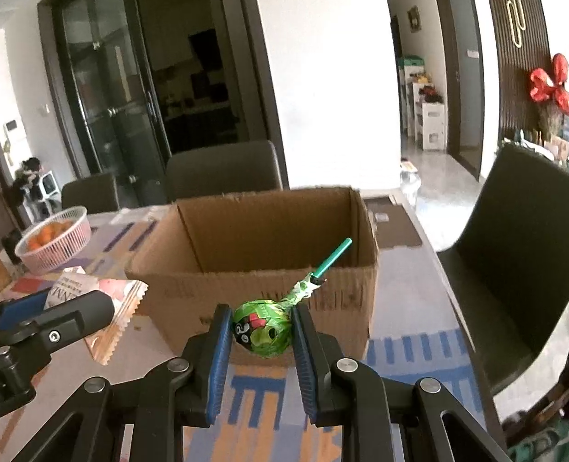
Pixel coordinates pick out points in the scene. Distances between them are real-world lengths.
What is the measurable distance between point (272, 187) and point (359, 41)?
0.882m

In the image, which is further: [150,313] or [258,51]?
[258,51]

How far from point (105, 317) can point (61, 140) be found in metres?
2.190

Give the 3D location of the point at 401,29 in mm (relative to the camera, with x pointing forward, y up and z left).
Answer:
(3424, 3242, -1962)

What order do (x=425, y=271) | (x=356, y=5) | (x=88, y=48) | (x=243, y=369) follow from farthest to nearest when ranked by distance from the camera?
1. (x=88, y=48)
2. (x=356, y=5)
3. (x=425, y=271)
4. (x=243, y=369)

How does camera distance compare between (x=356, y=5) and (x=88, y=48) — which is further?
(x=88, y=48)

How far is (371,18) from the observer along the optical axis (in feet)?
3.227

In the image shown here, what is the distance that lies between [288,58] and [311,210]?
1119 mm

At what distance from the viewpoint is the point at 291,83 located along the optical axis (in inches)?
47.64

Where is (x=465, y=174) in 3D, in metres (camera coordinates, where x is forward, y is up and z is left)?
(2.423, 0.578, -1.866)

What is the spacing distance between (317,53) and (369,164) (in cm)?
60.8

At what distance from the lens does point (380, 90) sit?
1.170m

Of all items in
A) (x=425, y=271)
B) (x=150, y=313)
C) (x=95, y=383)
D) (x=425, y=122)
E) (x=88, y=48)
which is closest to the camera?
(x=95, y=383)

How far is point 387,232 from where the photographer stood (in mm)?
500

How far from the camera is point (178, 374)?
6.8 centimetres

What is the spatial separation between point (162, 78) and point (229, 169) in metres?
3.276

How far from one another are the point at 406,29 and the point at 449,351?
465.7cm

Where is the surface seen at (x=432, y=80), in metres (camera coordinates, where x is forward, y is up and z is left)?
(2.925, 1.937, -1.955)

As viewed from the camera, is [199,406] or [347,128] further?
[347,128]

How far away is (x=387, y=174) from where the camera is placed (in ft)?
4.579

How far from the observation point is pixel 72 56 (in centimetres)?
125.3

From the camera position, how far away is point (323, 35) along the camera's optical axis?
1.062 meters

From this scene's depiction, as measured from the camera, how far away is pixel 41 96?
1307mm
